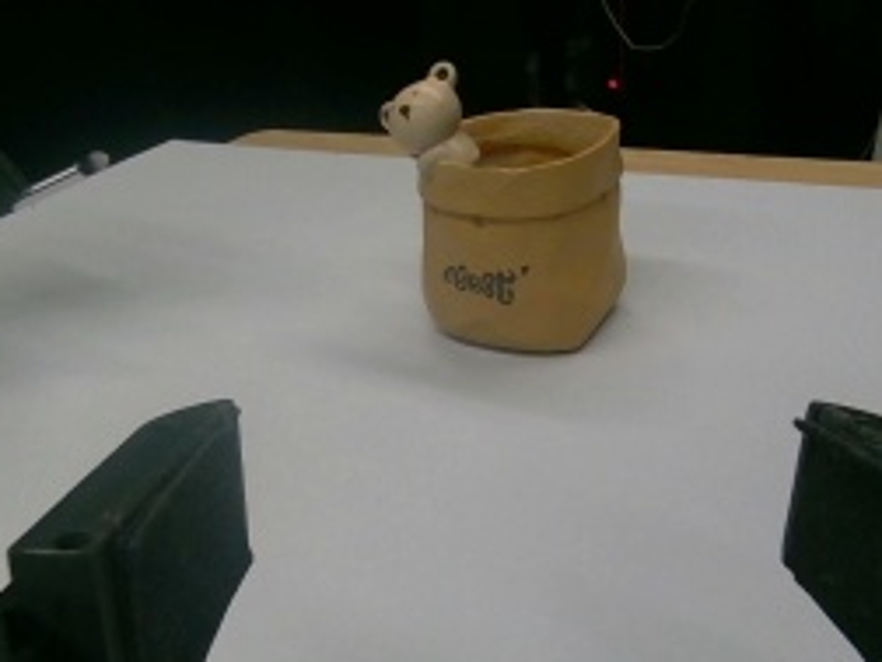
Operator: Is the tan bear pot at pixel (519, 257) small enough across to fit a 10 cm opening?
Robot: yes
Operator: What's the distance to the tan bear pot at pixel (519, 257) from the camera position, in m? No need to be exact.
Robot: Relative to the camera, the tan bear pot at pixel (519, 257) sits at a depth of 0.28 m.
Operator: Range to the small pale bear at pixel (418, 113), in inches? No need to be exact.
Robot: From the lens, the small pale bear at pixel (418, 113) is about 11 in away.
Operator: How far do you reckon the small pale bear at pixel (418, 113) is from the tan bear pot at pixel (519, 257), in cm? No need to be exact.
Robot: The distance separating the small pale bear at pixel (418, 113) and the tan bear pot at pixel (519, 257) is roughly 6 cm.
